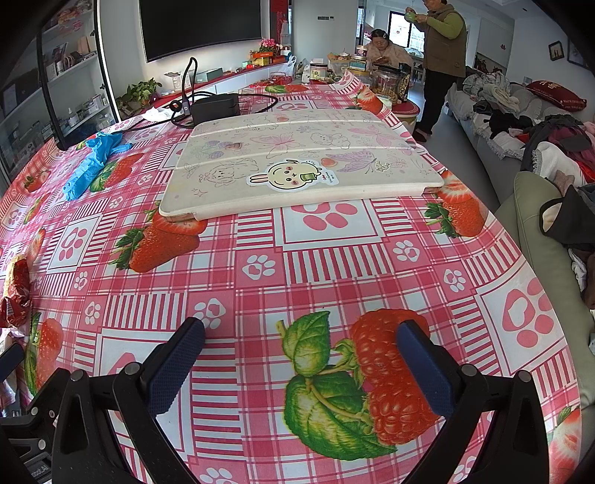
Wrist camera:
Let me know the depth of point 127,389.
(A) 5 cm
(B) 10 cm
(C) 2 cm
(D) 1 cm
A
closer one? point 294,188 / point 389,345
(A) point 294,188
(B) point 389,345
B
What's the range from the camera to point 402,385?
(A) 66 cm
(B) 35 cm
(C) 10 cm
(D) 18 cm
C
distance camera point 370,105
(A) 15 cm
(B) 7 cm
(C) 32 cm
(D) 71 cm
C
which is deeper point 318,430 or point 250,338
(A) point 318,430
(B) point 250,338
B
